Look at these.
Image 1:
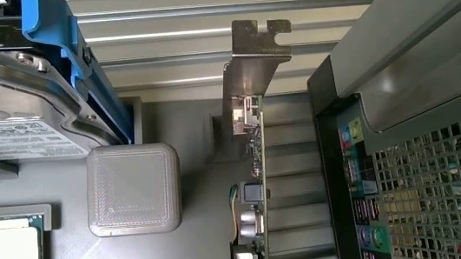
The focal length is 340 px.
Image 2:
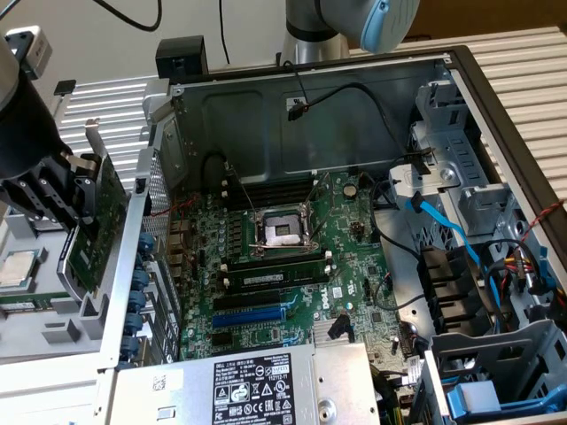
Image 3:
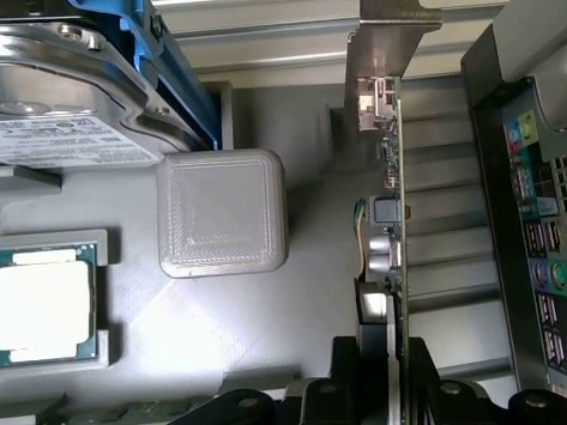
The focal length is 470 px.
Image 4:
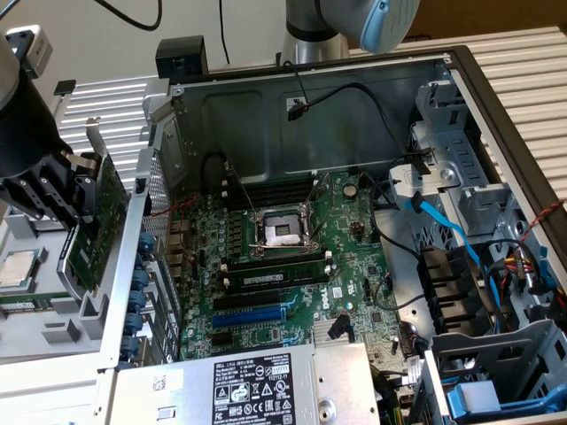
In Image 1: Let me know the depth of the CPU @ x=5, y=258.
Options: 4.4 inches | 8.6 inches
8.6 inches
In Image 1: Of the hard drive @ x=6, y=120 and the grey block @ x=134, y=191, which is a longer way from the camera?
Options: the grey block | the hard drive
the hard drive
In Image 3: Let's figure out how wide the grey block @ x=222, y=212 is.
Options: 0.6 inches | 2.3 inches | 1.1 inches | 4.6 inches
1.1 inches
